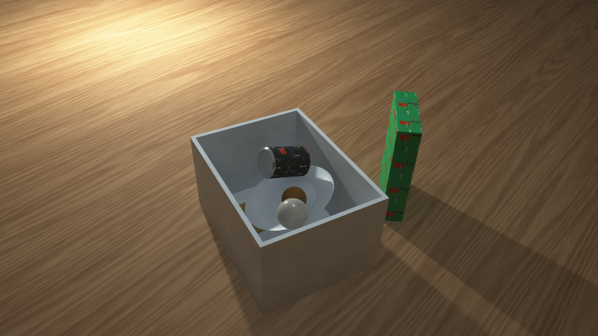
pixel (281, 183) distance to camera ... 1.179 meters
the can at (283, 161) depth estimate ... 1.089 meters
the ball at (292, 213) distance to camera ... 0.977 meters
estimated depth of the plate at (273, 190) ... 1.171 meters
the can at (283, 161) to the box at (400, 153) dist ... 0.276 meters
